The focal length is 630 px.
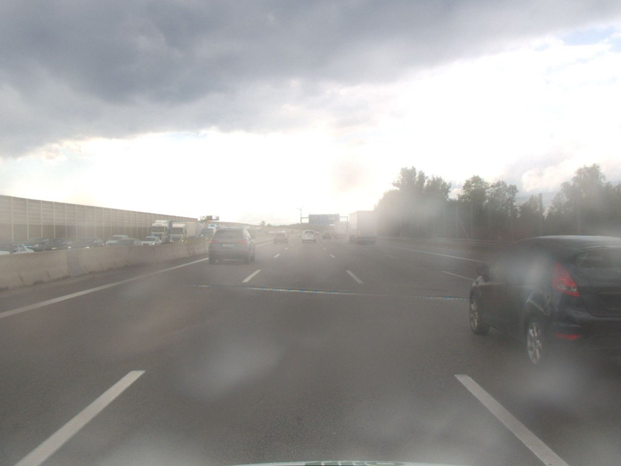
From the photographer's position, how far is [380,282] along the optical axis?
62.2ft

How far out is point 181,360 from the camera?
7568 millimetres

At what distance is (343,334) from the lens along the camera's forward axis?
9.52 metres

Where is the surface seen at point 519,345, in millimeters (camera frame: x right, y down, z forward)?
(2709, 1387, 8061)

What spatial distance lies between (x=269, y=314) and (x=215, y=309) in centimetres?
143

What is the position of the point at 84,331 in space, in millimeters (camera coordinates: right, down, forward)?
(-3480, 1443, 9708)

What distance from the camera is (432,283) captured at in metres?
18.8

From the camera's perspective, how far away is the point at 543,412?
544cm

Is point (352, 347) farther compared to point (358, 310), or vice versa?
point (358, 310)

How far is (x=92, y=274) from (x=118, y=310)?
32.3 ft

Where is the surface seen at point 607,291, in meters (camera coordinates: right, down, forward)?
(2.66, 0.50, 5.57)

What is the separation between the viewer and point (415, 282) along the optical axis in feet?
62.0

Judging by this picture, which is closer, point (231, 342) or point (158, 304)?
point (231, 342)

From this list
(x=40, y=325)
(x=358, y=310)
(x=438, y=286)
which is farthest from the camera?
(x=438, y=286)

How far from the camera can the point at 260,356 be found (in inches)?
306

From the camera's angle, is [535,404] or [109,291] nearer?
[535,404]

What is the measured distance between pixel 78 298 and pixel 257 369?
28.6ft

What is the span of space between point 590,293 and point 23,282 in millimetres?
14448

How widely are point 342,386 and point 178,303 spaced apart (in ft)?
25.7

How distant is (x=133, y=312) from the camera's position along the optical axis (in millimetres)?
11981

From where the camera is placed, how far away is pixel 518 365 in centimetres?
726

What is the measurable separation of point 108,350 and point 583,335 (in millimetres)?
5801

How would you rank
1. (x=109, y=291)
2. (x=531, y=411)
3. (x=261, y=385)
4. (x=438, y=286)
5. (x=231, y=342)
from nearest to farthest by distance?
(x=531, y=411) < (x=261, y=385) < (x=231, y=342) < (x=109, y=291) < (x=438, y=286)
